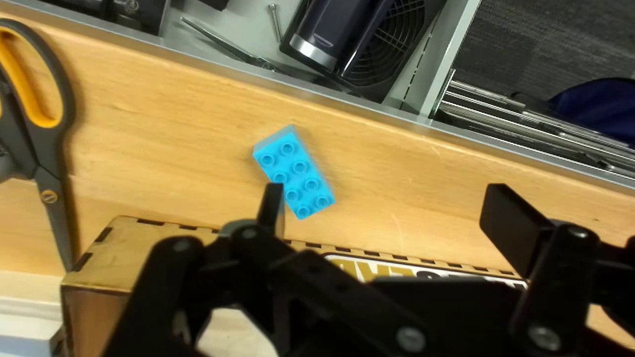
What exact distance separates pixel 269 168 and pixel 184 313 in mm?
201

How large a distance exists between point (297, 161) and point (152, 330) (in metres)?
0.209

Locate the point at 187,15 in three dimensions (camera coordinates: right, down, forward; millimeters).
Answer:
(-139, -175, 392)

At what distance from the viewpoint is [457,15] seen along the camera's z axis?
1.250 ft

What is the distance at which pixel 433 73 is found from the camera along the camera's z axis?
0.404 meters

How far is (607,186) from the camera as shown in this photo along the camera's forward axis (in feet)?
1.091

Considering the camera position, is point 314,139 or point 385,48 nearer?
point 314,139

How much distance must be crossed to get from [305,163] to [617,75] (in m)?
1.463

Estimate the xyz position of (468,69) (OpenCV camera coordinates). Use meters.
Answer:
(0.504, -0.366, 1.224)

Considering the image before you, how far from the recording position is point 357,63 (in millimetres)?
394

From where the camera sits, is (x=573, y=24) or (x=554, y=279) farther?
(x=573, y=24)

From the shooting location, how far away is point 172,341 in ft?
0.243

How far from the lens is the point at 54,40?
0.255 m

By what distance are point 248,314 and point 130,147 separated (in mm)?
229

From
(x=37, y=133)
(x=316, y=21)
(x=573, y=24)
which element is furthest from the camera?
(x=573, y=24)

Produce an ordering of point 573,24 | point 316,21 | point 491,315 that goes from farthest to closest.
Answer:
point 573,24 > point 316,21 > point 491,315

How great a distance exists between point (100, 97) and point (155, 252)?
22.1 cm

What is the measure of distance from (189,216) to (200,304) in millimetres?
222

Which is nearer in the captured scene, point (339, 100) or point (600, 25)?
point (339, 100)

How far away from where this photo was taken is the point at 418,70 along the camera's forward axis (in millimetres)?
422

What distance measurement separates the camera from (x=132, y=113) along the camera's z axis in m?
0.280

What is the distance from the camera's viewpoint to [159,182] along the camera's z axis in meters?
0.305

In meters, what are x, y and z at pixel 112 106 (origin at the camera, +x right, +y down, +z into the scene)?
(-0.155, -0.055, 0.277)
